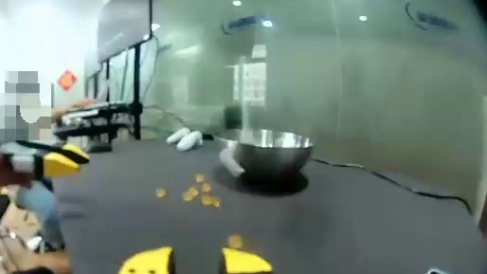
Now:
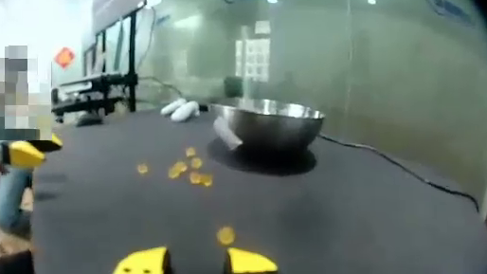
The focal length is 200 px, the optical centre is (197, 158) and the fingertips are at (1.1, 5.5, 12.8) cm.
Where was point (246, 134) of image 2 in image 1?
[248, 163]
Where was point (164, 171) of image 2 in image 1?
[179, 195]
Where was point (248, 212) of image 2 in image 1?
[253, 228]
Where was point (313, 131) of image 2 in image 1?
[304, 158]
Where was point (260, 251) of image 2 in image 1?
[255, 253]
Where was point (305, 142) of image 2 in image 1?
[297, 168]
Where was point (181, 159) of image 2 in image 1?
[193, 185]
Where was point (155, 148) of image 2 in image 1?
[167, 174]
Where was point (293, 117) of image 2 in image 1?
[286, 147]
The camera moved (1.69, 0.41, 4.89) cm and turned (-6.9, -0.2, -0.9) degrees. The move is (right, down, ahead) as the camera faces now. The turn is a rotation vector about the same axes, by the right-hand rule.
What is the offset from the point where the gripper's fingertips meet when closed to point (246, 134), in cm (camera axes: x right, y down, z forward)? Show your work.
Match in image 1: (248, 163)
Lens distortion: small
Without the rotation = (248, 163) rotated by (6.9, 0.2, 0.9) degrees = (249, 140)
Shift in y = 140 - 134 = 6 px, too small to triangulate
Estimated depth ≈ 25.3 cm
Right of the camera ≈ 6.4 cm
Down from the camera ≈ -3.1 cm
Offset = (right, down, depth) - fingertips = (6.4, -3.1, 25.3) - (1.1, 5.5, 12.8) = (5.3, -8.6, 12.5) cm
Between the fingers? no
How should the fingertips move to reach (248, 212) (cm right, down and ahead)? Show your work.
Match in image 1: (253, 228)
Lens distortion: too large to triangulate
Estimated depth ≈ 19.4 cm
Right of the camera ≈ 5.2 cm
Down from the camera ≈ 5.6 cm
Offset = (right, down, depth) - fingertips = (5.2, 5.6, 19.4) - (1.1, 5.5, 12.8) = (4.1, 0.1, 6.6) cm
Between the fingers? no
